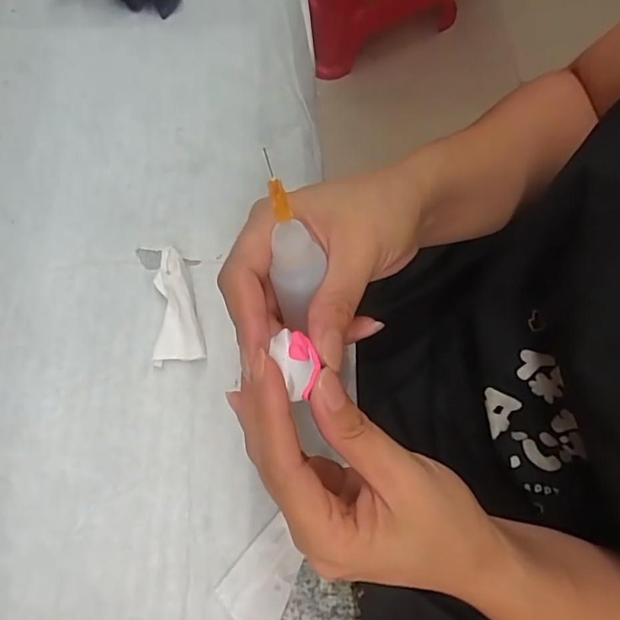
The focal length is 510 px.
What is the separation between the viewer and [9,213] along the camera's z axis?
30.1 cm

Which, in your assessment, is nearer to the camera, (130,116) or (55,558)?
(55,558)

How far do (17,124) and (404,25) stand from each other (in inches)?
48.66

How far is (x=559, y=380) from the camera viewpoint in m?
0.322

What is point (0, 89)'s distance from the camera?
0.325 m

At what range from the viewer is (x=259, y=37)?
0.359 m

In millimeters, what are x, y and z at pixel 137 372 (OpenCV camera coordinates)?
(-101, 36, 283)

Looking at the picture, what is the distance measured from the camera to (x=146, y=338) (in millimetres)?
291

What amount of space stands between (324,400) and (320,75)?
1271mm

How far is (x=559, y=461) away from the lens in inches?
13.38

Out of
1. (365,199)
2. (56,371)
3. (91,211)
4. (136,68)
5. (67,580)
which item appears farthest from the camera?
(136,68)

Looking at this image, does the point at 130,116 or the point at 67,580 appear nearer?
the point at 67,580

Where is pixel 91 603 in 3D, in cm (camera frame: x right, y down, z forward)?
(-11.3, 15.1, 24.7)

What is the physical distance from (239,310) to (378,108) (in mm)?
1436

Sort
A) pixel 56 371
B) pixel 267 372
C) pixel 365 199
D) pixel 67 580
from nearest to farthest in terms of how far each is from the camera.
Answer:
pixel 267 372, pixel 365 199, pixel 67 580, pixel 56 371

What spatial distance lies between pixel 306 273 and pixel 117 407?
15.2 centimetres

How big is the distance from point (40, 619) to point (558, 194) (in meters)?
0.335

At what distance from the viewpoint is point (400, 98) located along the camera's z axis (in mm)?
1503

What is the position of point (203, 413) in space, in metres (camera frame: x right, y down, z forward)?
(-0.061, 0.059, 0.280)

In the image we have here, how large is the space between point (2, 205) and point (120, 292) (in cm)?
9.9

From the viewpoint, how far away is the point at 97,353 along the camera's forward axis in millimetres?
284

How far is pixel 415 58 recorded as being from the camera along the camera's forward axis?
144.1 cm

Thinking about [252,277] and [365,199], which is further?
[365,199]
